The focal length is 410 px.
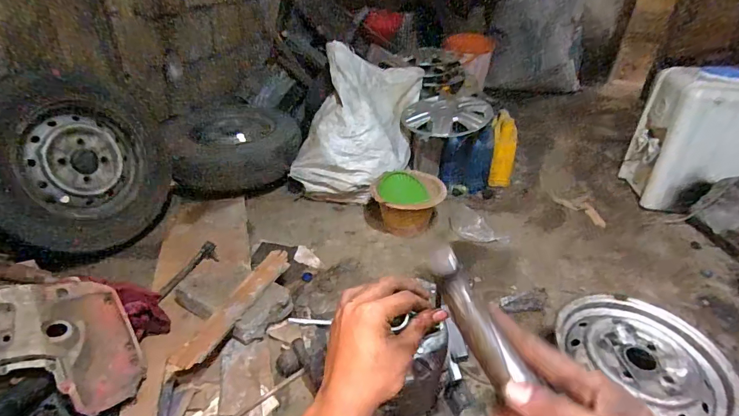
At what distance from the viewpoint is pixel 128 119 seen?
1350 mm

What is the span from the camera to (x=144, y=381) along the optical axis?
88.6 cm

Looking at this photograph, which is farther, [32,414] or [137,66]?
[137,66]

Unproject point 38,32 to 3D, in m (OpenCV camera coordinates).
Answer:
(-0.941, -0.498, 1.148)

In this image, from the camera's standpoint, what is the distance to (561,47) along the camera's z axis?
8.361 feet

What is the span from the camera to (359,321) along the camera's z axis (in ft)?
1.198

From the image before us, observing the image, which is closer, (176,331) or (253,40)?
(176,331)

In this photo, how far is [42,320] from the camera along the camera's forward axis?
0.799 m

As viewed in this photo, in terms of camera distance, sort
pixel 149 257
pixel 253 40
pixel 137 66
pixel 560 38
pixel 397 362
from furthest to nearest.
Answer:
pixel 560 38 → pixel 253 40 → pixel 137 66 → pixel 149 257 → pixel 397 362

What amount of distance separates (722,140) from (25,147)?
7.079 ft

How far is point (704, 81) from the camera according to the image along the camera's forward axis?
52.58 inches

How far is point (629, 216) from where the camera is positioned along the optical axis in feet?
5.013

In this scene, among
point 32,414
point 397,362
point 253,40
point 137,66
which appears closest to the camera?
point 397,362

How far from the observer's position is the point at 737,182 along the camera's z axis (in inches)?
57.36

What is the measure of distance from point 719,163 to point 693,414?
1042mm

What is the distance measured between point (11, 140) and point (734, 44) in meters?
2.845

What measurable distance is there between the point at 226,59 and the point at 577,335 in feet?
5.324

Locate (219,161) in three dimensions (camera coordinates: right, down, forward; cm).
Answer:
(-57.6, -18.1, 157.0)

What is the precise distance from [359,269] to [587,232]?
0.842m

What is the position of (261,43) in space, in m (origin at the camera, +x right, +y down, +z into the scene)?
(-0.484, -0.733, 1.821)

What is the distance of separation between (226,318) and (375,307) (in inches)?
27.58

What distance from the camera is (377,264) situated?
125.2cm
